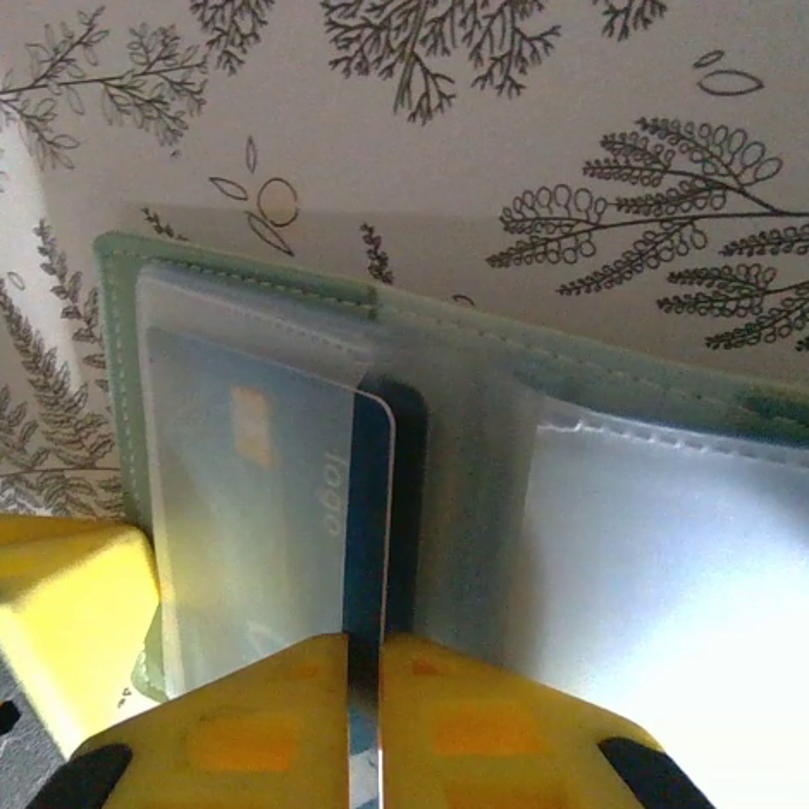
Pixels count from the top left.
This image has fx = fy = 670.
How far in the gripper's pointing direction does the blue credit card located at 257,500 lie beyond the fingertips? Use a full sentence.
The gripper's remaining advance to be level with the blue credit card located at 257,500 is 1.0 inches.
How much lateral travel brings the tool tip in line with the blue credit card located at 257,500? Use a full sentence.
The lateral shift required before the jaws line up with the blue credit card located at 257,500 is 0.7 inches to the left.
